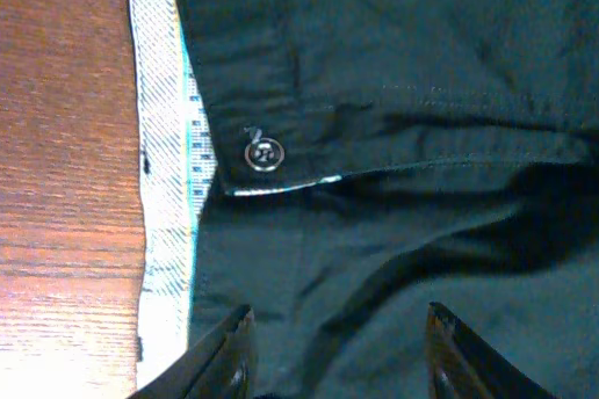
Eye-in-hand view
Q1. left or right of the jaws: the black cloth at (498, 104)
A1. Right

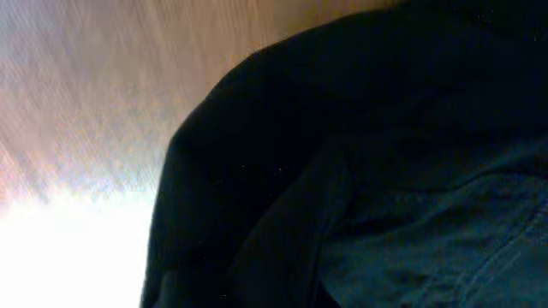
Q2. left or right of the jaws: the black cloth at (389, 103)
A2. Right

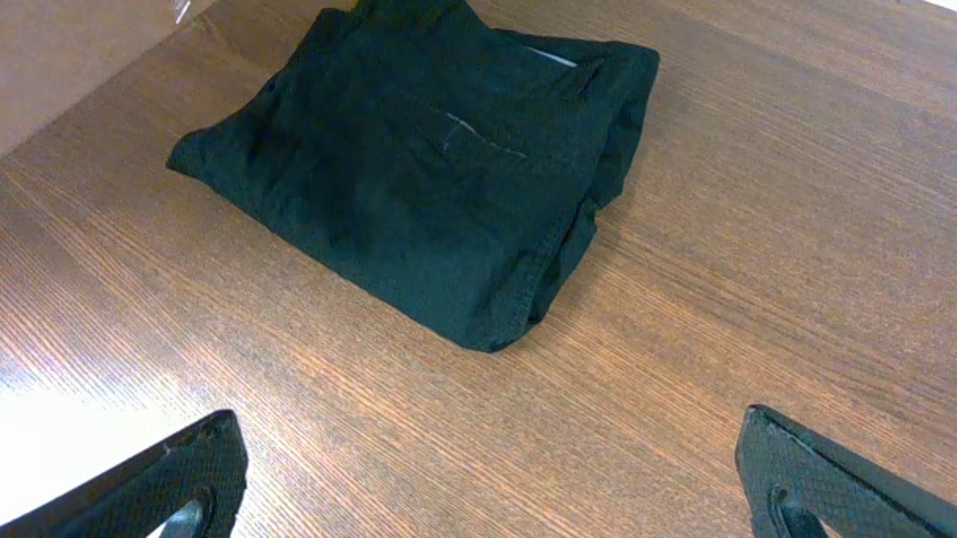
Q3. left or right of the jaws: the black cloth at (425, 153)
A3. Left

